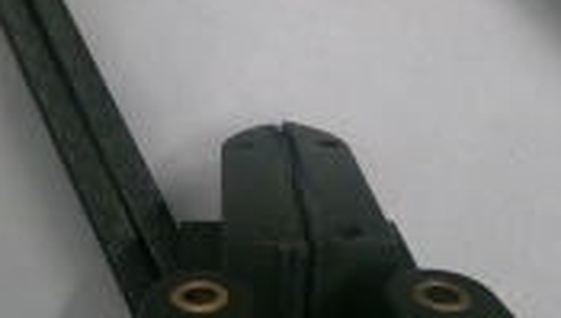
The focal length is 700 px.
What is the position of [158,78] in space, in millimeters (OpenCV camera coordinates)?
(-21, -14, 119)

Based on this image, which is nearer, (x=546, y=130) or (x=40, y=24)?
(x=40, y=24)

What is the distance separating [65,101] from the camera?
0.350 feet

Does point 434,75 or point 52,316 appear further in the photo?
point 434,75

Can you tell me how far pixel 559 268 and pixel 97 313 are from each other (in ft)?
0.259

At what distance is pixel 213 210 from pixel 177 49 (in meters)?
0.031

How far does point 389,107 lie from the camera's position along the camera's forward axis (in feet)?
0.420

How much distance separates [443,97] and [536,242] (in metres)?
0.030

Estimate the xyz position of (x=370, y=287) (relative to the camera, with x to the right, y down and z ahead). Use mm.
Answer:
(9, 14, 75)

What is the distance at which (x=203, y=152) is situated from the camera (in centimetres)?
11.7

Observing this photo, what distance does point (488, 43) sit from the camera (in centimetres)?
13.8

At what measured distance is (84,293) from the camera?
0.345 feet

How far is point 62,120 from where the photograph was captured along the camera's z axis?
0.345 ft

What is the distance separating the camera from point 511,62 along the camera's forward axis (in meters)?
0.138

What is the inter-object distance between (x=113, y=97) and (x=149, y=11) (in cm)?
1.8

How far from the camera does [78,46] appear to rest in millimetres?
109

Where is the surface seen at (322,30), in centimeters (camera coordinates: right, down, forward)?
(0.7, -2.4, 13.0)

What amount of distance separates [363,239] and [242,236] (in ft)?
0.044

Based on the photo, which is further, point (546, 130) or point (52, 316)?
point (546, 130)

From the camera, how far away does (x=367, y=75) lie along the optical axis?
0.424ft

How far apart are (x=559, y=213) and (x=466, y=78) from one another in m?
0.029
